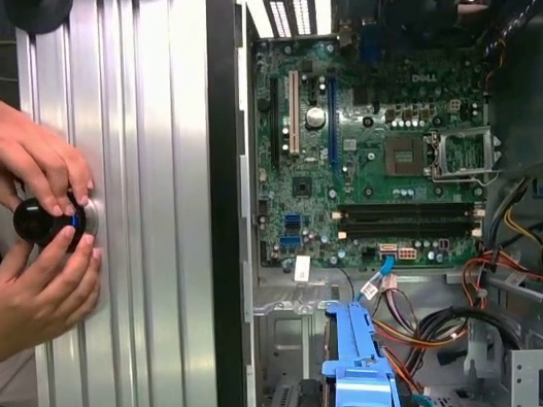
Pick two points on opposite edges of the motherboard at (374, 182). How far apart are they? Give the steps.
Real size ≈ 21.3 cm
Edges: (373, 64), (375, 263)
Size in the image = sqrt((375 - 373)^2 + (263 - 64)^2) = 199 px
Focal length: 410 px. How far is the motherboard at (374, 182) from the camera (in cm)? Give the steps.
Depth = focal length * real size / size in the image = 410 * 21.3 / 199 = 43.9 cm
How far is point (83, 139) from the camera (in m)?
0.459
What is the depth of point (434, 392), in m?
0.460
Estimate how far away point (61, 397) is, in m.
0.471
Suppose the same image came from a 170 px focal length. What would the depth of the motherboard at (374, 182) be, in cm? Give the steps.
Depth = focal length * real size / size in the image = 170 * 21.3 / 199 = 18.2 cm
